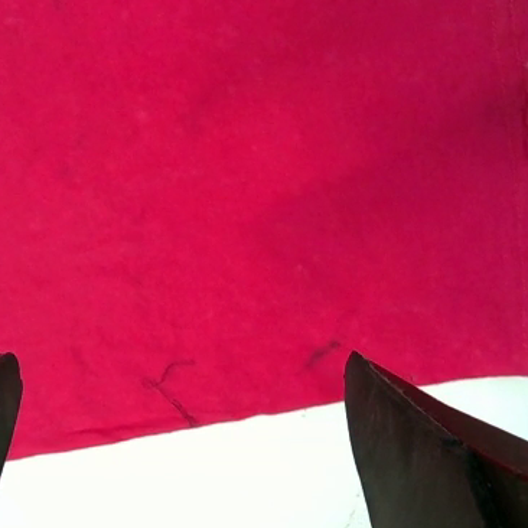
How big is the gap between the gripper tips and the red cloth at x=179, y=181? A rough figure will do.
13 cm

